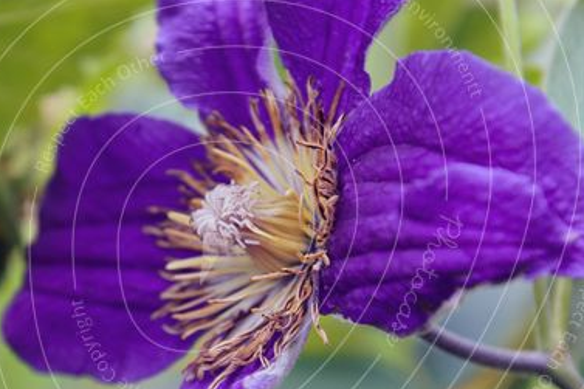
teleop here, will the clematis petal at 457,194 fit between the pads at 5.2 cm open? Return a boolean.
true
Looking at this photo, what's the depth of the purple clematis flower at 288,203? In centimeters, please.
23.5 cm
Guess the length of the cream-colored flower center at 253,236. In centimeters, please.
3.4 cm
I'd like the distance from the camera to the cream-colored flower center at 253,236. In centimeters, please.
23.4 cm
